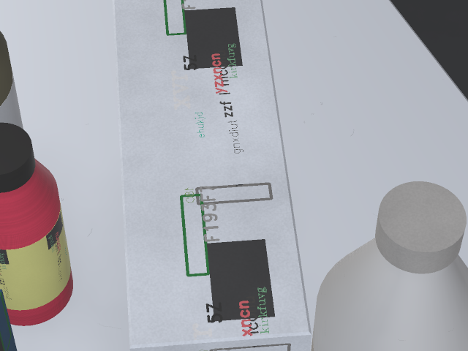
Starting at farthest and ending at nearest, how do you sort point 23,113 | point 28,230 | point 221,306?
point 23,113 → point 28,230 → point 221,306

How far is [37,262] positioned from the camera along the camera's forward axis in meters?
0.624

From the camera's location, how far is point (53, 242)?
625 millimetres

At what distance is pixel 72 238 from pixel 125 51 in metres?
0.220

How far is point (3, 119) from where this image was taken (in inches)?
24.50

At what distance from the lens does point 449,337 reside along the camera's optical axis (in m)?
0.475

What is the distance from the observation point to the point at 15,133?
1.946 ft

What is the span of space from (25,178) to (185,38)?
12.8 centimetres

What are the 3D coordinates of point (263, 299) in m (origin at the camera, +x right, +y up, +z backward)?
(0.010, -0.040, -0.429)

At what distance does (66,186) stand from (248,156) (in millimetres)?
269

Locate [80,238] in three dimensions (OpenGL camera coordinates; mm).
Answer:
(-81, -33, -696)

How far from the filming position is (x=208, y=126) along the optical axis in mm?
474

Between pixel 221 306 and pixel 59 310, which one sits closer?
pixel 221 306

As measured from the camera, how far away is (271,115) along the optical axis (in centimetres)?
47.7

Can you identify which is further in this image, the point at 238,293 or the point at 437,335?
the point at 437,335

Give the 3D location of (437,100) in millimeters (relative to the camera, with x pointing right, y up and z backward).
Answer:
(116, 43, -756)

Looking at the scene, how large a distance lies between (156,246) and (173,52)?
0.088 metres

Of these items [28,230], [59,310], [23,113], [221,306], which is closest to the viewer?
[221,306]

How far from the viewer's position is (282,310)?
427mm

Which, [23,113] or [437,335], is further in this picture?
[23,113]

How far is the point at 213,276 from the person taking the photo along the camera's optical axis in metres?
0.435

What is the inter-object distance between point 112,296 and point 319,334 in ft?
0.655
